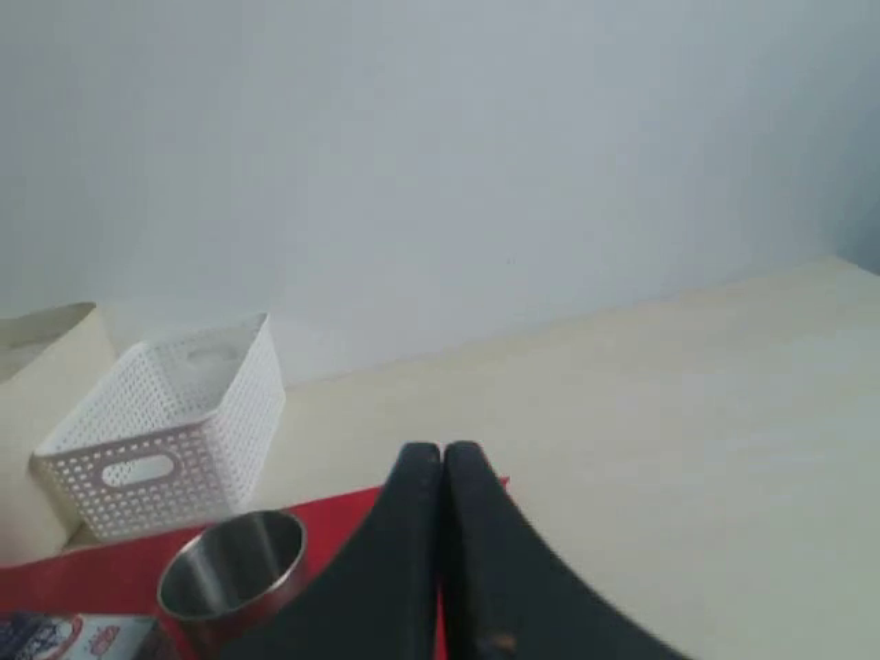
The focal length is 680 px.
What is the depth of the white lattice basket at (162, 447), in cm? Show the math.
Real size ~ 20.4 cm
Edge pixels: (39, 464), (283, 406)
Size in pixels = sqrt((283 - 39)**2 + (464 - 406)**2) = 251 px
Distance = focal length * real size / size in pixels = 680 * 20.4 / 251 = 55.3 cm
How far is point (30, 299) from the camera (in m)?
0.68
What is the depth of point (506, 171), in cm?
65.4
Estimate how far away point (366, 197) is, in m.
0.66
